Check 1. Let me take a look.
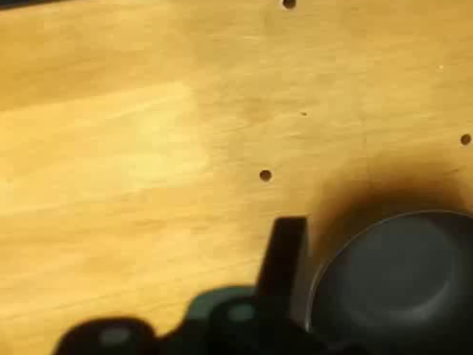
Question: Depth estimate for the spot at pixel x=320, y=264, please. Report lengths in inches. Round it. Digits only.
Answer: 23

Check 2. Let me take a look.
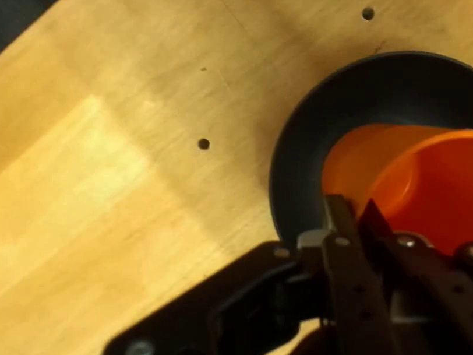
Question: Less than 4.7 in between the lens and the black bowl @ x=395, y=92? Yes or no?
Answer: No

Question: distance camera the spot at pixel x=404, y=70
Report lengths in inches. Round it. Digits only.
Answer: 11

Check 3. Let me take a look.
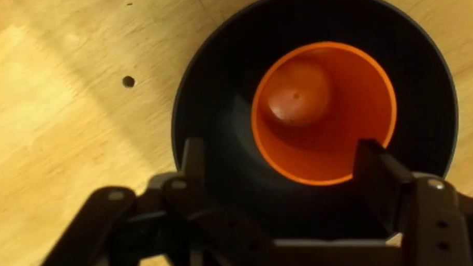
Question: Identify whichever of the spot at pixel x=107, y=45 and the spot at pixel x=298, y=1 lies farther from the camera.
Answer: spot at pixel x=107, y=45

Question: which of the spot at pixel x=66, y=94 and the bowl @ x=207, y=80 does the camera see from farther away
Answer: spot at pixel x=66, y=94

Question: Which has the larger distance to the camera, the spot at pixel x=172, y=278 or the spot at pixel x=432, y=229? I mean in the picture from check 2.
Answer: spot at pixel x=172, y=278

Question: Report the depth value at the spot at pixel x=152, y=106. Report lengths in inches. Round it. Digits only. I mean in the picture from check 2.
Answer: 14

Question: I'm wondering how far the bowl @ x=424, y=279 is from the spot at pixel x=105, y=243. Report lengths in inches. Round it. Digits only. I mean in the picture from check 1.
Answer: 10

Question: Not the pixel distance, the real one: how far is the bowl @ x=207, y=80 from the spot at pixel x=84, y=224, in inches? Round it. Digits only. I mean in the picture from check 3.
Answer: 7

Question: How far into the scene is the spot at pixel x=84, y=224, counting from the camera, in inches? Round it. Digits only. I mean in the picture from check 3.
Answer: 4

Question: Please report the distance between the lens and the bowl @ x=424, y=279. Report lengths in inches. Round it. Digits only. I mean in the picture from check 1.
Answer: 23

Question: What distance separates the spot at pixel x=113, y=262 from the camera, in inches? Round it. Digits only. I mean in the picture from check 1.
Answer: 23

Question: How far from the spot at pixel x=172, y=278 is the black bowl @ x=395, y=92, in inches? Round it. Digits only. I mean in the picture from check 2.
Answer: 9

